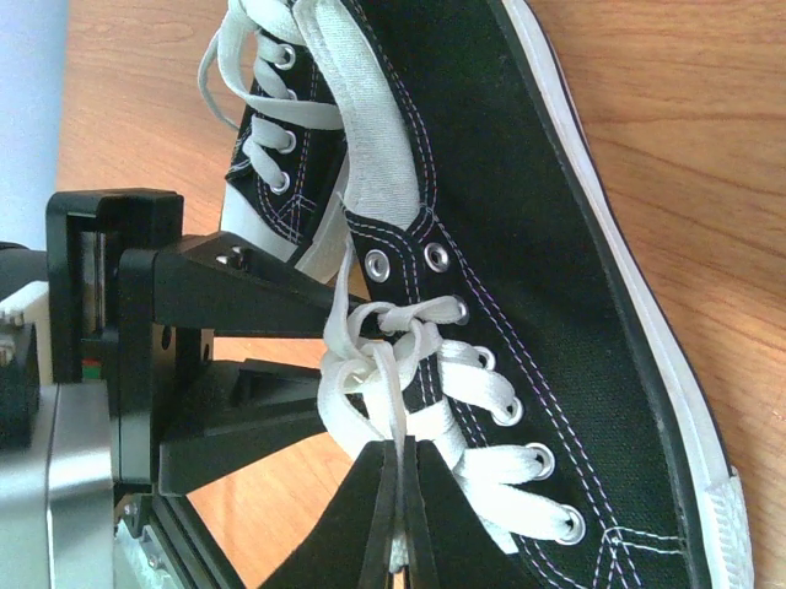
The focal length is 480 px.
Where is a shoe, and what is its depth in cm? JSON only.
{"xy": [531, 356], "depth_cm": 14.0}
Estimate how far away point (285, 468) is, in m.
0.275
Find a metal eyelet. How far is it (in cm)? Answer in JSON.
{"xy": [377, 264], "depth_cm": 15.0}
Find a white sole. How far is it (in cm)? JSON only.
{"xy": [719, 491], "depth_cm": 11.6}
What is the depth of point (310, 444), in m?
0.258
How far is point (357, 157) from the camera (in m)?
0.156
